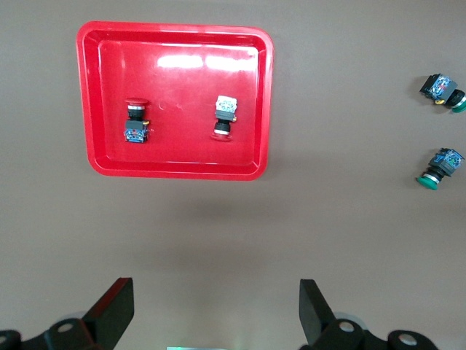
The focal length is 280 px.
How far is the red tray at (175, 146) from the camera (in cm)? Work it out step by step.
Real span ≈ 33.1 cm
Edge pixels: (81, 97), (270, 105)
Span in pixels = sqrt((270 - 81)^2 + (105 - 97)^2) = 189 px
Distance = focal length * real span / span in pixels = 280 * 33.1 / 189 = 49.0 cm
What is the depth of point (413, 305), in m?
0.638
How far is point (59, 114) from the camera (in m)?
0.528
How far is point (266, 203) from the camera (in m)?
0.574
